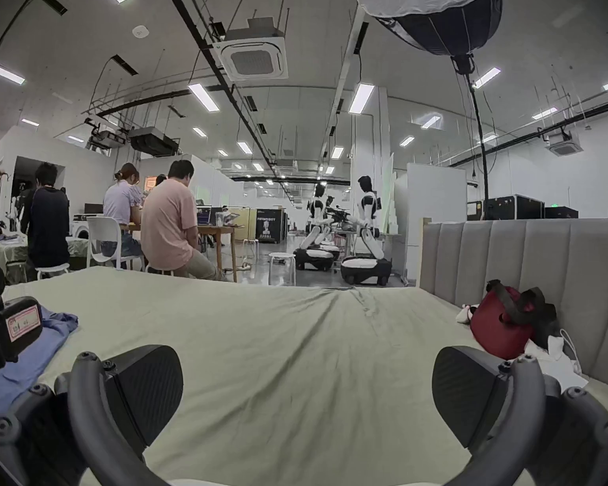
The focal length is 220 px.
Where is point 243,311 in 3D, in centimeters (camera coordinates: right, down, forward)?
(-20.5, 23.2, 71.7)

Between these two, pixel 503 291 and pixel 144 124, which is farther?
pixel 144 124

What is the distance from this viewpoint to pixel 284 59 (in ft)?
8.37

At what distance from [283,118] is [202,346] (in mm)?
7775

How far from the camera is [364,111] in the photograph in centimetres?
560.5

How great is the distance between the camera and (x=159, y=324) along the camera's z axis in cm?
53.0

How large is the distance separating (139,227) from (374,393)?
80.93 inches

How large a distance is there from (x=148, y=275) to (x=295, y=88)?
641.7 cm

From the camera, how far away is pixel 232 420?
0.856 ft

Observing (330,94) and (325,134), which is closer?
(330,94)

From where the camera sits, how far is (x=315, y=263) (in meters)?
3.84

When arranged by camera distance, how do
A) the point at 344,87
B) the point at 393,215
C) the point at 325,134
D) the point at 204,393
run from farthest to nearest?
the point at 325,134 > the point at 344,87 > the point at 393,215 > the point at 204,393

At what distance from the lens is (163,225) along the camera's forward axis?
138.2 centimetres

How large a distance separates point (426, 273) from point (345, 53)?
4455 millimetres

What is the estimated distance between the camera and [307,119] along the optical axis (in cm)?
682.9

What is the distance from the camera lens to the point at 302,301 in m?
0.88

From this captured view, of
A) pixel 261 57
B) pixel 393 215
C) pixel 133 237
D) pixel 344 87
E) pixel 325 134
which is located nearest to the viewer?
pixel 133 237

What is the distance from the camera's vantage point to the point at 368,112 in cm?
558.8

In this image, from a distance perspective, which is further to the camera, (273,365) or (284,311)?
(284,311)

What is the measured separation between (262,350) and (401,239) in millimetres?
3182

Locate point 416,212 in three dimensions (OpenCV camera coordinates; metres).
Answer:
(1.584, -0.424, 2.900)

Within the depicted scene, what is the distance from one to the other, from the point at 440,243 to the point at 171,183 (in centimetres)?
174.6

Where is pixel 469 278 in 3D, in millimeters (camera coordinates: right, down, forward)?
(613, 135, 685)
